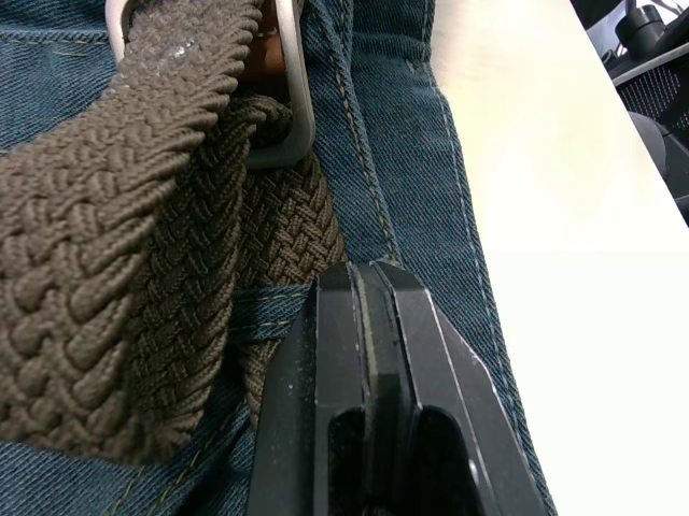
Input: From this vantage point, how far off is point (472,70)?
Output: 16.5 cm
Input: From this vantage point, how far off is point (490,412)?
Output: 5.6 cm
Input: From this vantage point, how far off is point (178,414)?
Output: 6.6 cm
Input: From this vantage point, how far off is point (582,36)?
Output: 18.9 cm
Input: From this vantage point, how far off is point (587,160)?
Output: 16.3 cm
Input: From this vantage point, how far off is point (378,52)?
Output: 13.4 cm
